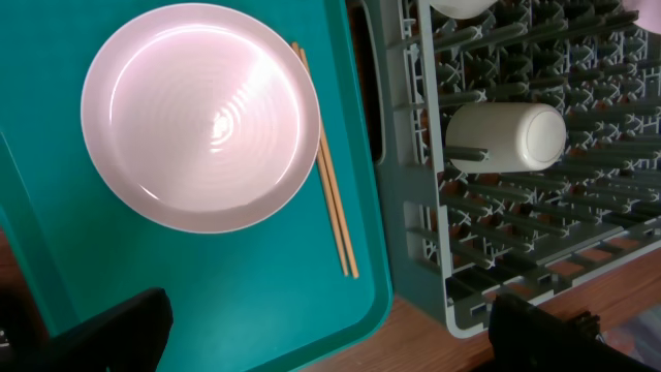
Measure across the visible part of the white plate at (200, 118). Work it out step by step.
Physical size ~ 18.6 cm
Edges: (82, 118), (319, 118)
Apparent size = 319 - 82 = 237 px
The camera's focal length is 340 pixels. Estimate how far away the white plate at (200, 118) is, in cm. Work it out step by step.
Depth = focal length * physical size / apparent size = 340 * 18.6 / 237 = 26.7 cm
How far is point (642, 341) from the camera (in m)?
0.718
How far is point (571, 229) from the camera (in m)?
0.446
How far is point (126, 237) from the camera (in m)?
0.284
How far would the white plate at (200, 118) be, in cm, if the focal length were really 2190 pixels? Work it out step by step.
Depth = focal length * physical size / apparent size = 2190 * 18.6 / 237 = 171.9 cm
